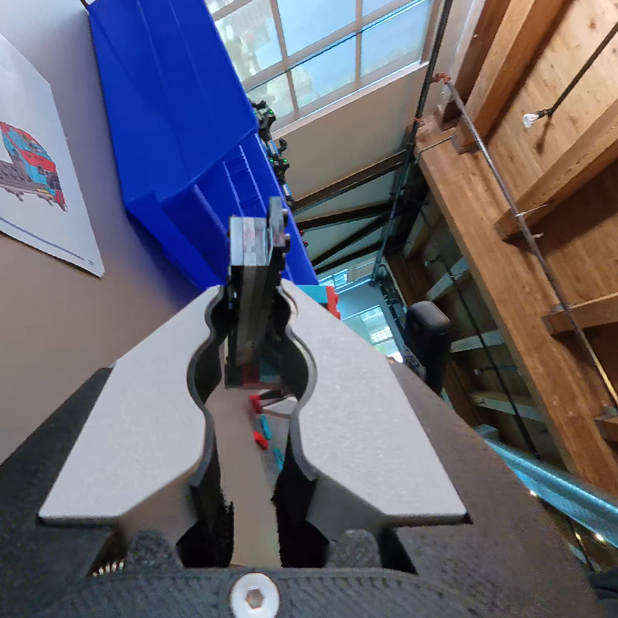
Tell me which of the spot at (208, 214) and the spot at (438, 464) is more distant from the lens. the spot at (208, 214)
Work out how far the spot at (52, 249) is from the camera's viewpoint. 0.16 m
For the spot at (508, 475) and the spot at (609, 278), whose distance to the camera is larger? the spot at (609, 278)
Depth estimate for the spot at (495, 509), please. 0.07 m
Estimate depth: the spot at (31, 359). 0.13 m
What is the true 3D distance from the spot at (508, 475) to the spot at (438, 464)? 0.01 m
